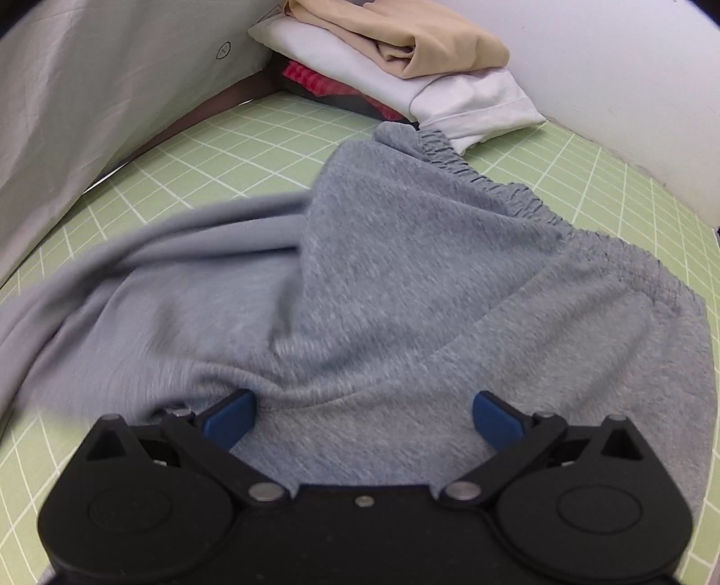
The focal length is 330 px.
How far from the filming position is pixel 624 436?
0.216ft

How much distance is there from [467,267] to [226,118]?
392 millimetres

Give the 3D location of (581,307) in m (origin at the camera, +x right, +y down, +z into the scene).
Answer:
(0.130, -0.002, 0.171)

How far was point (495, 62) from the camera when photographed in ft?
1.001

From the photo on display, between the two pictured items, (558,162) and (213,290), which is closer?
(213,290)

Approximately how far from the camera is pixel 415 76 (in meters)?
0.274

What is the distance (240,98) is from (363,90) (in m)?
0.219

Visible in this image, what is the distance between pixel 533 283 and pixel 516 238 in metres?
0.033

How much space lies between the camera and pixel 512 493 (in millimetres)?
51

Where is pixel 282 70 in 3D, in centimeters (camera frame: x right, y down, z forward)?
(-11.7, -33.6, 36.7)

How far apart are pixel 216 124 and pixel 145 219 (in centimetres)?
20.0

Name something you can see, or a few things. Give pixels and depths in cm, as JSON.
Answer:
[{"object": "green mat", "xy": [234, 149], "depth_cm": 31.2}, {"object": "grey pants", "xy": [405, 288], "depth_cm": 17.6}]

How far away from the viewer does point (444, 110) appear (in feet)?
0.868

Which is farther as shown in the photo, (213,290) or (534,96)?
(534,96)

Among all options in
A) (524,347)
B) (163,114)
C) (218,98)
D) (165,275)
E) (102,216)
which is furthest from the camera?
(218,98)

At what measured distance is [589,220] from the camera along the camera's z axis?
25.1 cm

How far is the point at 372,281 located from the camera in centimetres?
17.7

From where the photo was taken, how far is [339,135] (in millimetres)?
324
